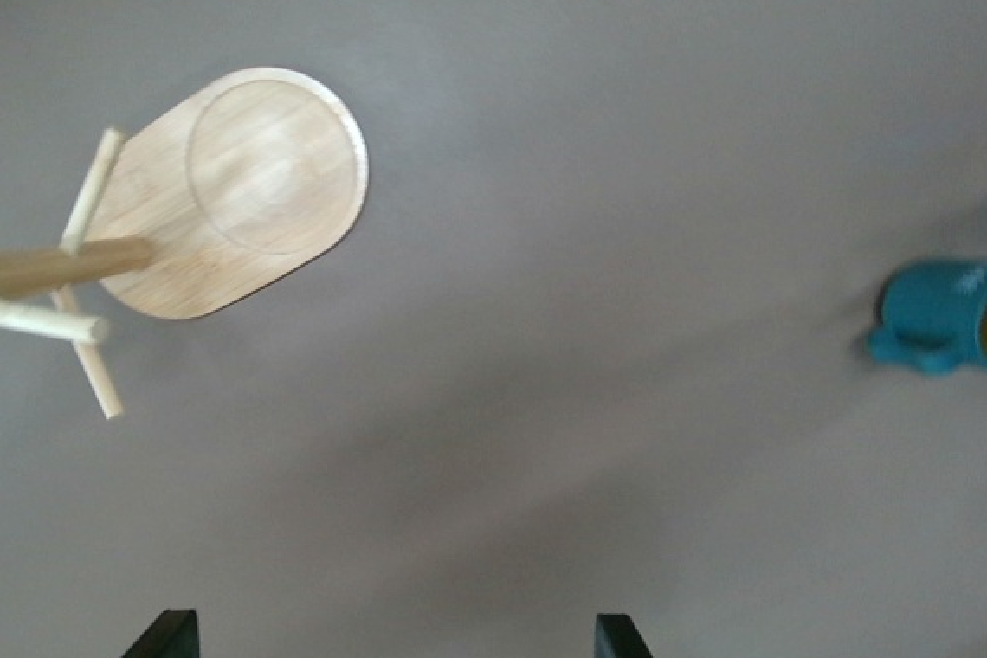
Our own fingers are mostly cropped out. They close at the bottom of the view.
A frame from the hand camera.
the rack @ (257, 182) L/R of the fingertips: left
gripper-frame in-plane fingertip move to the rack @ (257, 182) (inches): left 4.7, up 6.6
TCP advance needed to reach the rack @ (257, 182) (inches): 12.5
